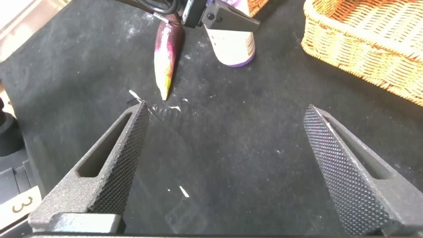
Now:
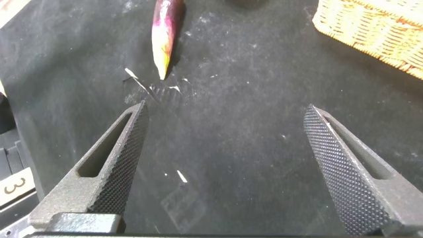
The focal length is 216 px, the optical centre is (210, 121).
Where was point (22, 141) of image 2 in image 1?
[31, 161]
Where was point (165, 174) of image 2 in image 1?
[168, 190]
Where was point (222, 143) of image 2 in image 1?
[221, 159]
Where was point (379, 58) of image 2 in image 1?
[362, 77]
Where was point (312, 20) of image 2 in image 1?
[300, 43]
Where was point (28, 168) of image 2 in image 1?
[36, 187]
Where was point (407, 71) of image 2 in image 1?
[387, 89]
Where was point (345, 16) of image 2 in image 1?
[328, 41]
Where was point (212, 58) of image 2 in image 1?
[210, 80]
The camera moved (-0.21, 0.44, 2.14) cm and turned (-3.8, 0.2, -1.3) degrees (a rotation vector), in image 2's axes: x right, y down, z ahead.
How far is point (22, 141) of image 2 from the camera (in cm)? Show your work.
Same point in image 1: (31, 161)
Lens distortion: small
With the camera's turn undone = (31, 161) rotated by (3.8, -0.2, 1.3) degrees = (31, 142)
Parallax in x = 31 − 22 = 9 px, too small to triangulate
Depth ≈ 39.6 cm
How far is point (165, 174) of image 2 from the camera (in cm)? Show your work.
Same point in image 1: (168, 190)
Lens distortion: small
With the camera's turn undone = (168, 190) rotated by (3.8, -0.2, 1.3) degrees = (167, 174)
Parallax in x = 167 − 165 = 2 px, too small to triangulate
Depth ≈ 28.5 cm
